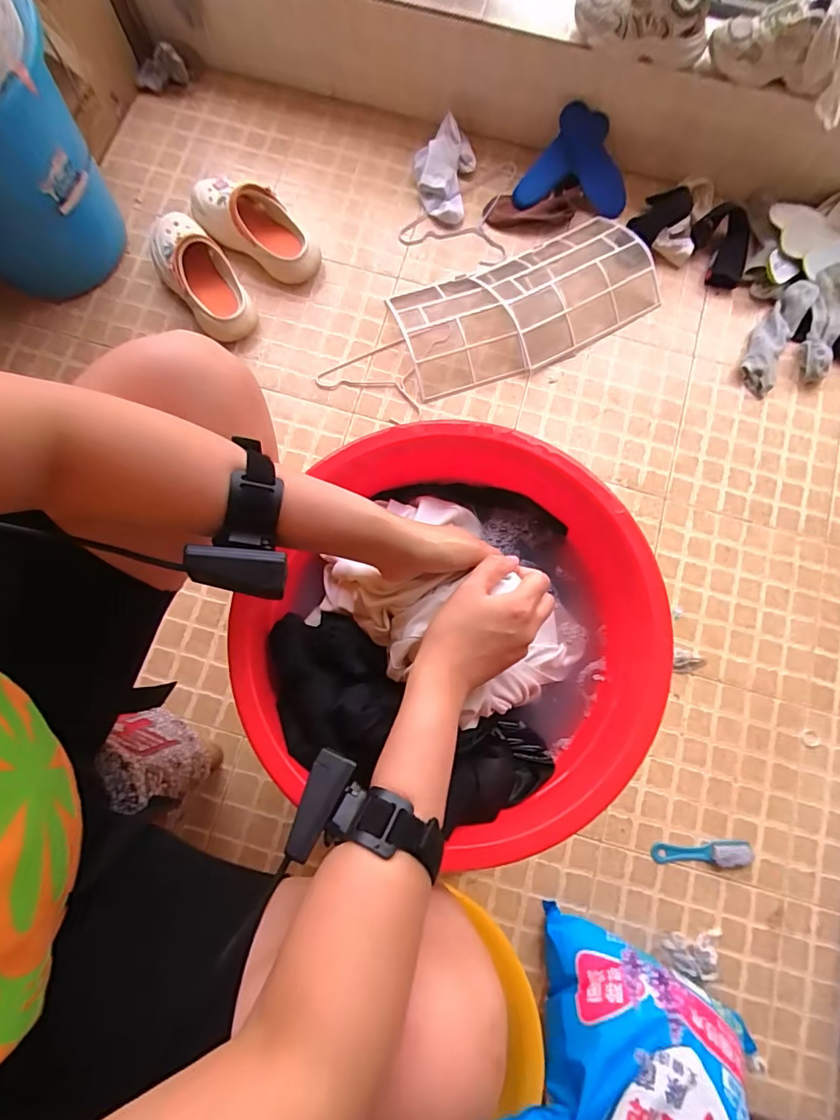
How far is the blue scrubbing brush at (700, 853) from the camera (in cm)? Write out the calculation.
Edge pixels: (650, 855), (753, 855)
Actual size across the line of sight ~ 16.5 cm
Apparent size = 753 - 650 = 103 px
Focal length ~ 490 px
Distance from the camera = focal length * actual size / apparent size = 490 * 16.5 / 103 = 78.5 cm
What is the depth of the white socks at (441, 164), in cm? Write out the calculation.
Edge pixels: (451, 113), (427, 215)
Actual size across the line of sight ~ 21.0 cm
Apparent size = sqrt((451 - 427)**2 + (215 - 113)**2) = 105 px
Distance from the camera = focal length * actual size / apparent size = 490 * 21.0 / 105 = 98.0 cm
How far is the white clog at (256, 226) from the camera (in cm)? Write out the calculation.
Edge pixels: (195, 184), (320, 267)
Actual size across the line of sight ~ 28.3 cm
Apparent size = sqrt((320 - 195)**2 + (267 - 184)**2) = 150 px
Distance from the camera = focal length * actual size / apparent size = 490 * 28.3 / 150 = 92.4 cm
